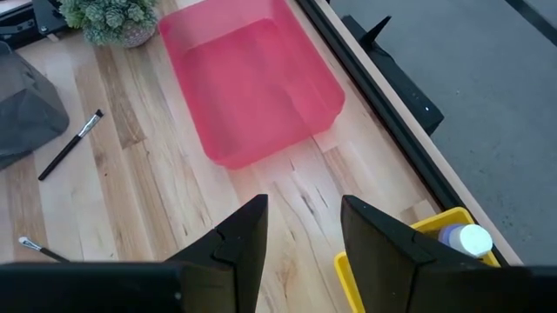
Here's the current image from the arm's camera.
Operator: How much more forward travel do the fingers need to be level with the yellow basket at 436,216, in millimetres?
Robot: 166 millimetres
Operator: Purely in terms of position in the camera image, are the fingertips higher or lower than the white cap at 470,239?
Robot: higher
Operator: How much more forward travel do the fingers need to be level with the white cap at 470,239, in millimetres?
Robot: 114 millimetres
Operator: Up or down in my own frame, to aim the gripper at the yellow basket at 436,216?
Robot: down
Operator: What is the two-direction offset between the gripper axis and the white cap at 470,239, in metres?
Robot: right: 0.159 metres and down: 0.100 metres
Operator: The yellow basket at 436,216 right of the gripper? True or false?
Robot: true
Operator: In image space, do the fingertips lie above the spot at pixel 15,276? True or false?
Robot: true
